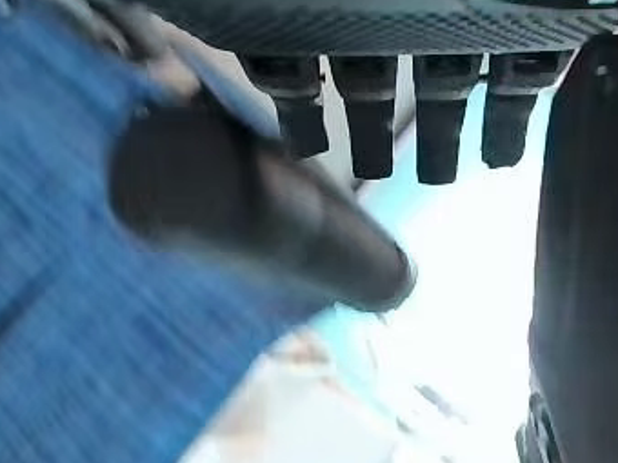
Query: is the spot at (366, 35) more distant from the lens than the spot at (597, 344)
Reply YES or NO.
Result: YES
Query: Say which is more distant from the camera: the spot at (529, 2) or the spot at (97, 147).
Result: spot at (97, 147)
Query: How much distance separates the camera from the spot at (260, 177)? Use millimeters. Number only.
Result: 121
